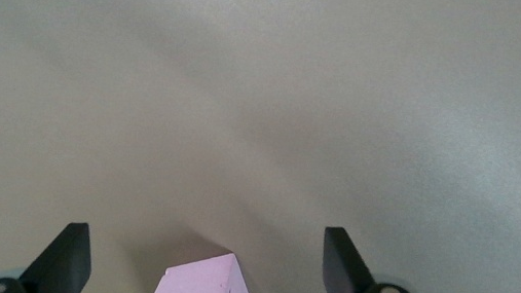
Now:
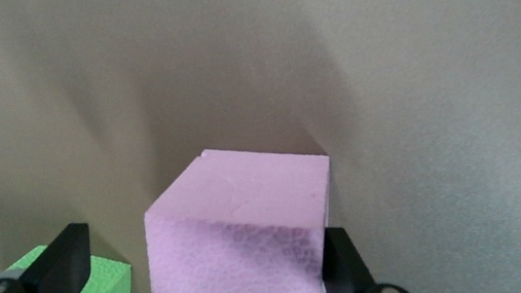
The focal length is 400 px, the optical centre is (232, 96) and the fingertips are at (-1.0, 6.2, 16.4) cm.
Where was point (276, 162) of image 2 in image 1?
[205, 266]
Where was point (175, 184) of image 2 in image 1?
out of view
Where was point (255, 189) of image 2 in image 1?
[192, 289]
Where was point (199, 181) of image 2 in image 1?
[165, 292]
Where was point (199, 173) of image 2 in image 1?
[165, 286]
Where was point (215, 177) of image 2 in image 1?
[173, 287]
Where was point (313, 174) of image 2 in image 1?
[223, 269]
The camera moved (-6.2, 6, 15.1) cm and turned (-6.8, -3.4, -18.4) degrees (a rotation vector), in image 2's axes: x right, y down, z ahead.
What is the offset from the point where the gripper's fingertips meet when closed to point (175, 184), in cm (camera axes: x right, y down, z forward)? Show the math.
Match in image 1: out of view, so can't triangulate
Depth by eye ~ 15.7 cm
Right of the camera = (x - centre x) * depth / focal length = (175 - 232) * 15.7 / 400 = -2.2 cm
Down from the camera = (y - centre y) * depth / focal length = (184 - 96) * 15.7 / 400 = 3.5 cm
Offset = (right, down, depth) - fingertips = (-2.2, 3.5, 15.7) - (-1.0, 6.2, 16.4) = (-1.2, -2.7, -0.7) cm
Is that point where the fingertips would close? no
